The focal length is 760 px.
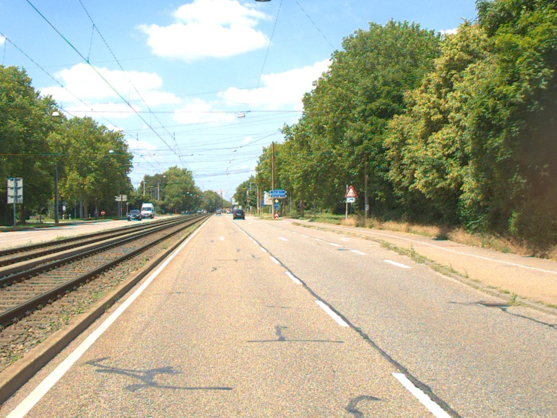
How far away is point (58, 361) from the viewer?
7.90 m

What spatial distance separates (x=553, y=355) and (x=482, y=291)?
6.80 metres

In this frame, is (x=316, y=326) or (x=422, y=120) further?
(x=422, y=120)

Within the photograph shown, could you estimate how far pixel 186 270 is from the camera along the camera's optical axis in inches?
790

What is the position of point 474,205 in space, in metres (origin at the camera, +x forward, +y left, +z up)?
(33.85, -8.61, 0.16)

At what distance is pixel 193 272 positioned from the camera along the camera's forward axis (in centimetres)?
1995

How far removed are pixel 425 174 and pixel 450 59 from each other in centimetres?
604

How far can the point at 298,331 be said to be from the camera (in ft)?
33.8

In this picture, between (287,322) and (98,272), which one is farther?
(98,272)

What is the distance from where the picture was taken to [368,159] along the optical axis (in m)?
64.2

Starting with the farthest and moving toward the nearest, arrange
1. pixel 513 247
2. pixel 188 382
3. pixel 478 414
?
pixel 513 247 → pixel 188 382 → pixel 478 414

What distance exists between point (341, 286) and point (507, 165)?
1223 centimetres

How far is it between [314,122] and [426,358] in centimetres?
6663

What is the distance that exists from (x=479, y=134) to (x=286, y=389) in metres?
22.5

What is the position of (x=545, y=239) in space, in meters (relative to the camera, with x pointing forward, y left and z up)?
(24.02, -8.29, -0.89)

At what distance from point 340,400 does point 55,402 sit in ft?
7.94

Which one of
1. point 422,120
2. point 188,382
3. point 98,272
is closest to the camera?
point 188,382

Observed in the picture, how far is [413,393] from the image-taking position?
6784 millimetres

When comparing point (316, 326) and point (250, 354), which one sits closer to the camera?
point (250, 354)

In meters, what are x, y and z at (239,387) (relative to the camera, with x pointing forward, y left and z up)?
(6.90, 0.36, -1.55)

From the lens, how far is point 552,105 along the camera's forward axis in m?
23.0

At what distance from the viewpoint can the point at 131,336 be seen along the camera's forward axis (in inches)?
377

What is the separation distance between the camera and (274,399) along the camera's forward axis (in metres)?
6.46
